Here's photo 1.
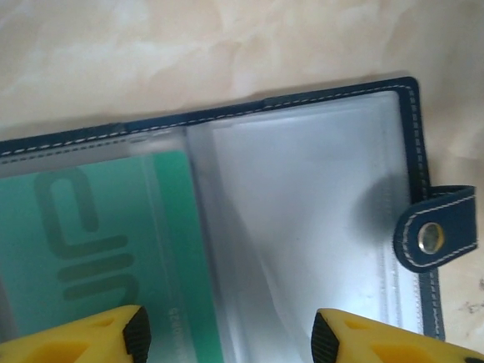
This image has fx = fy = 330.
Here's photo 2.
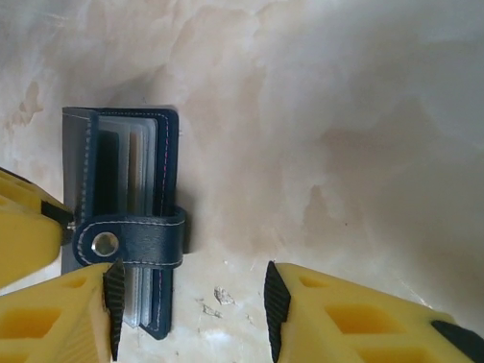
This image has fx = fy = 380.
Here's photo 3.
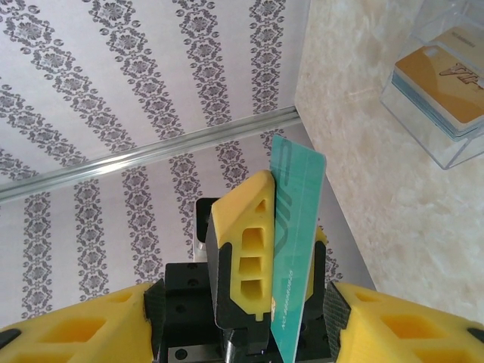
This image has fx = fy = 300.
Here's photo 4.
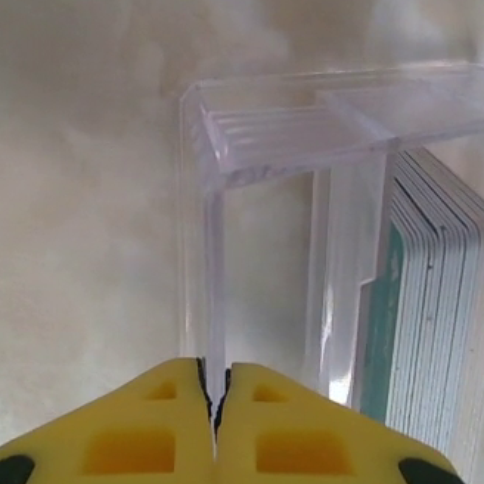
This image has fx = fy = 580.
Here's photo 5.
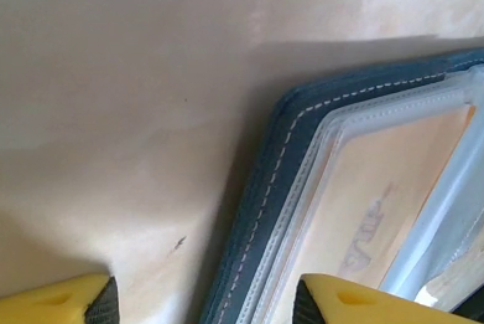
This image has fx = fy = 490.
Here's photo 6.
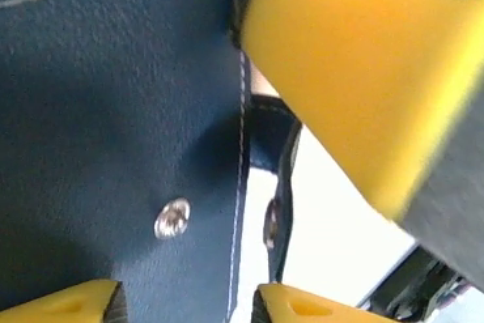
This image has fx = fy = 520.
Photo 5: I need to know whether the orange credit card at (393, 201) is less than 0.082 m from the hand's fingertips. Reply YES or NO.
YES
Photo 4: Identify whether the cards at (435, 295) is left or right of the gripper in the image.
It's right for the cards at (435, 295).
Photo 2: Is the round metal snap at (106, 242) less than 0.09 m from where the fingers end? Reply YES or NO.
YES
